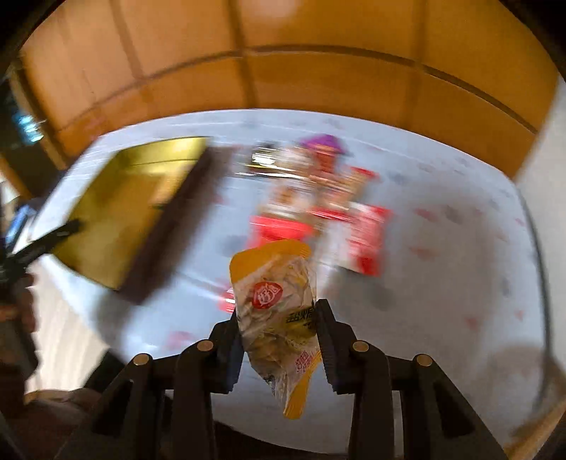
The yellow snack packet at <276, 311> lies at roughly 0.097m from the camera.
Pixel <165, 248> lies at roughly 0.258m from the camera.
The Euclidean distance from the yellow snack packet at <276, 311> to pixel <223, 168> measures 0.300m.
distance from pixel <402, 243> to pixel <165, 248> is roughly 0.299m
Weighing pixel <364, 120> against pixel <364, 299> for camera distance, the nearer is pixel <364, 299>.
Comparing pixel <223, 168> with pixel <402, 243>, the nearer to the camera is pixel <402, 243>.
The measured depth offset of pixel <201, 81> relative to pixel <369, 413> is 0.388m.
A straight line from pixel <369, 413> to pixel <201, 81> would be 0.670m long.
